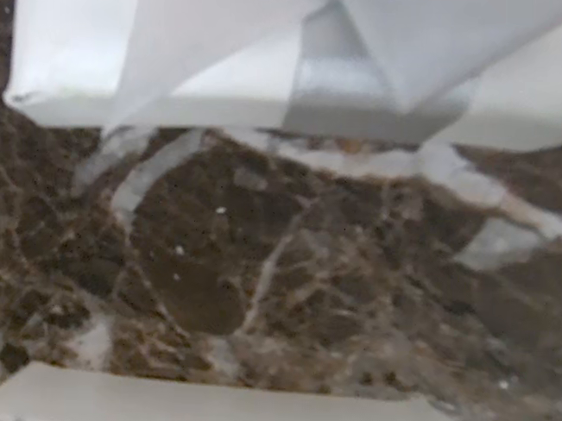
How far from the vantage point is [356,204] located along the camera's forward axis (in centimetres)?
11.2

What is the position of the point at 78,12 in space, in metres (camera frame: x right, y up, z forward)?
(-0.024, 0.022, 0.068)

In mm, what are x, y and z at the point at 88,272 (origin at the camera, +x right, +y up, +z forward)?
(-36, -11, 105)

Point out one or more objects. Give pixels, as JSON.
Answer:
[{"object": "lift-off lid box", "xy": [197, 410]}]

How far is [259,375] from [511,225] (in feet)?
0.16

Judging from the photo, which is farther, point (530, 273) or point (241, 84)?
point (530, 273)

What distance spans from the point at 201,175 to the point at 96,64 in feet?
0.14

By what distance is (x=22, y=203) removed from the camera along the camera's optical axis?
0.10 m

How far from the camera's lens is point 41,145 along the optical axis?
0.10 meters

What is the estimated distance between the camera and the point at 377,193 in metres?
0.11

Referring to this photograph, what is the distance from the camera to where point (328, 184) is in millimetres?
112

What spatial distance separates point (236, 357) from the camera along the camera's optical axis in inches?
4.27

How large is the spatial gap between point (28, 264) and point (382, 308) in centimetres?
6.6

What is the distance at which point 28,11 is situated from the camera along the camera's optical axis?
6.9 cm

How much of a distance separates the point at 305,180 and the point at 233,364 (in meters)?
0.03

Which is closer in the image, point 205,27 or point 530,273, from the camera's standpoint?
point 205,27

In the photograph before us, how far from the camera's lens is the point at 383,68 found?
7.2cm
